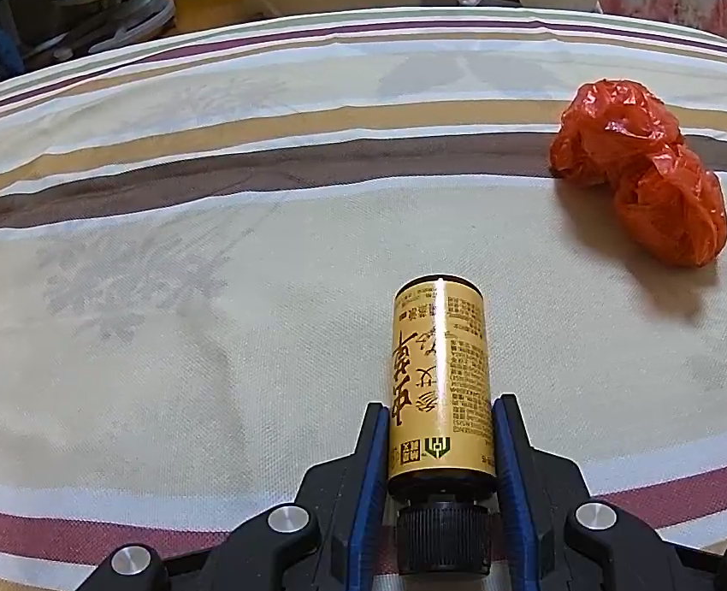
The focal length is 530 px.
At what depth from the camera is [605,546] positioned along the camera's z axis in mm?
65

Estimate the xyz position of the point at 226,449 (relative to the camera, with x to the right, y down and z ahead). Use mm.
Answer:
(-37, 40, 132)

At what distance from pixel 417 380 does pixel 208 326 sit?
76mm

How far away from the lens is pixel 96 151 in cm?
23.3

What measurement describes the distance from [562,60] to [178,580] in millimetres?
296

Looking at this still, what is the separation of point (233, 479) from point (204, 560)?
0.049 meters

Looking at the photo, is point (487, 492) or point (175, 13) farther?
point (175, 13)

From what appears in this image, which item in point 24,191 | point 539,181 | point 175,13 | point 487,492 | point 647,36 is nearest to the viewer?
point 487,492

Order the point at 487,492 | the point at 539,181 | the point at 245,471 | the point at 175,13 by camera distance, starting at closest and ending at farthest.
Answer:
1. the point at 487,492
2. the point at 245,471
3. the point at 539,181
4. the point at 175,13

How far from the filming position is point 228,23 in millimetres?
1958

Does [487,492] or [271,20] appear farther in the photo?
[271,20]

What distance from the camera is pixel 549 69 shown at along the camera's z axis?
9.93 inches

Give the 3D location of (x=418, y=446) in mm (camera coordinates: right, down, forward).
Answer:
(11, 31, 104)

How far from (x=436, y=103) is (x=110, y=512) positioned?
0.688 ft

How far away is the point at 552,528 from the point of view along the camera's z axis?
0.241ft

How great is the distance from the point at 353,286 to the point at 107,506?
99 mm

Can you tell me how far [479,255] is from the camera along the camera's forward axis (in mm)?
168

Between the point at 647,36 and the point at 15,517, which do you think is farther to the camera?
the point at 647,36

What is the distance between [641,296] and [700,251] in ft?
0.082

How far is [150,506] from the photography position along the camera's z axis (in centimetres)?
12.2

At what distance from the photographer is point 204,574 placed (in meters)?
0.074

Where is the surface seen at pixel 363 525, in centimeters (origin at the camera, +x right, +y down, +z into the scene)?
(-0.1, 3.8, 8.1)

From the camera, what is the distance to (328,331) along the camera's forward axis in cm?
15.4
